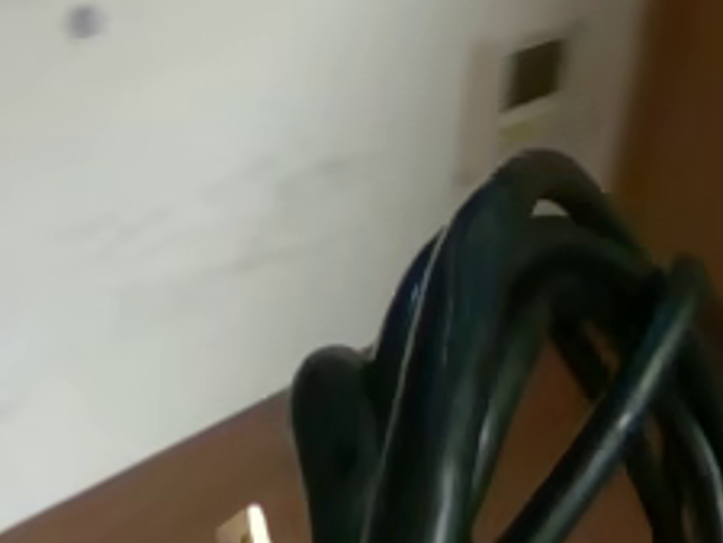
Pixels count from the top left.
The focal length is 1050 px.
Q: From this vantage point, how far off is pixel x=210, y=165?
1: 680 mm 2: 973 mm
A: 1
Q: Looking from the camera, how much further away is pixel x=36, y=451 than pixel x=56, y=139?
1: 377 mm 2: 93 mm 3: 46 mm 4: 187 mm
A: 2
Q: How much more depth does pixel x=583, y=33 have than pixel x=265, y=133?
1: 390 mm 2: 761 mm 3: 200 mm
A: 3
